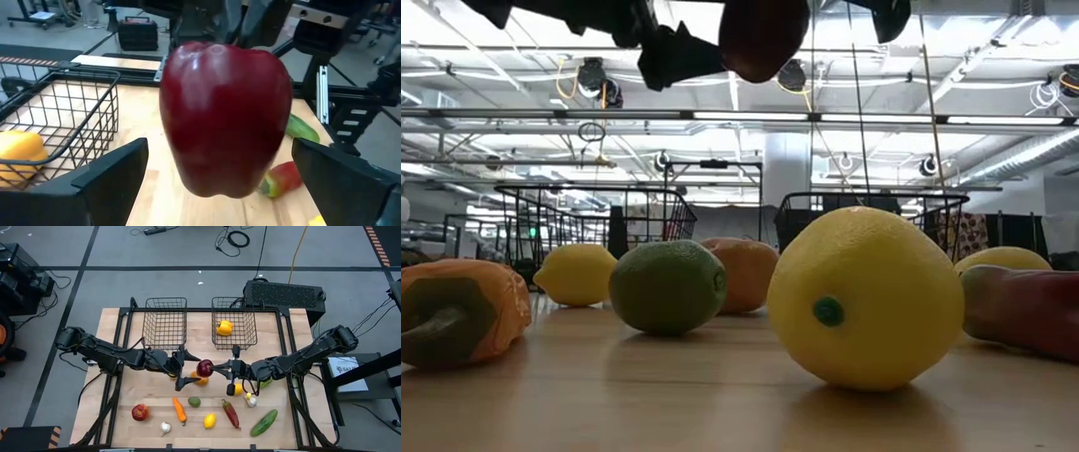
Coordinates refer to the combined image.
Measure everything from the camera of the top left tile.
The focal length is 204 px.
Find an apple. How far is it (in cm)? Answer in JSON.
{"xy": [226, 119], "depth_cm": 8.5}
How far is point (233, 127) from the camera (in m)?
0.086
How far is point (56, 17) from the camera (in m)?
3.841
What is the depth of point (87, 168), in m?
0.072
